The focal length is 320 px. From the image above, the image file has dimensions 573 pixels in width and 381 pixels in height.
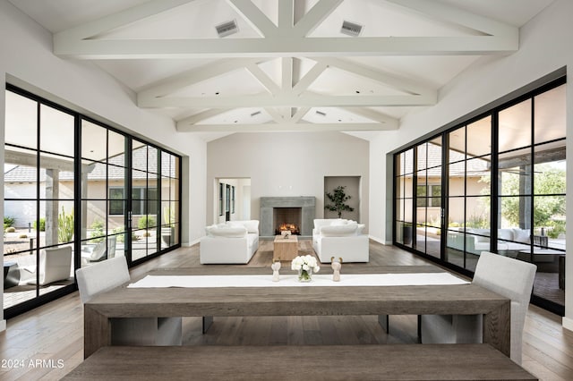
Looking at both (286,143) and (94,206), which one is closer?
(94,206)

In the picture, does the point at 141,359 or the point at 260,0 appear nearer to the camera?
the point at 141,359

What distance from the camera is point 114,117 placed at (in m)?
4.70

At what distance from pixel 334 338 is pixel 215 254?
355 centimetres

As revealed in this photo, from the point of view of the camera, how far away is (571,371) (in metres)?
2.12

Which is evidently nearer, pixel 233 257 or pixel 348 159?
pixel 233 257

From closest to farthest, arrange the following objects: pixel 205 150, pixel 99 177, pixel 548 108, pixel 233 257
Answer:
pixel 548 108 < pixel 99 177 < pixel 233 257 < pixel 205 150

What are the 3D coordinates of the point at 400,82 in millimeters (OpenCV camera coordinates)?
(1912, -1807, 5391)

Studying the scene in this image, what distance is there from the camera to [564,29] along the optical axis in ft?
9.41

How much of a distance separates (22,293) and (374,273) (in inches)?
136

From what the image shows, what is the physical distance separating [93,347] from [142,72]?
4.17 m

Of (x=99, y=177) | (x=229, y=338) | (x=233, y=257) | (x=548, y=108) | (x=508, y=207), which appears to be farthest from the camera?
(x=233, y=257)

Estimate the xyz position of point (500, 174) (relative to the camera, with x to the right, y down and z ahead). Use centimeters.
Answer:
(276, -20, 416)

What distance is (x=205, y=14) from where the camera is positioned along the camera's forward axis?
12.9 ft

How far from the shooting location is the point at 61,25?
3.31m

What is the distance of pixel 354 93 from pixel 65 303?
5851mm

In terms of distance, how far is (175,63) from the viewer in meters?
4.79

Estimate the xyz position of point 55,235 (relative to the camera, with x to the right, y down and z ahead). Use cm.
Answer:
(-268, 52, 373)

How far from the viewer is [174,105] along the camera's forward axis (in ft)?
17.9

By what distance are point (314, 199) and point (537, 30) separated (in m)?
7.37

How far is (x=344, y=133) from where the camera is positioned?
1016cm

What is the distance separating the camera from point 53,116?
12.3 feet

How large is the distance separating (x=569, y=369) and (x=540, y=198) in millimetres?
1853
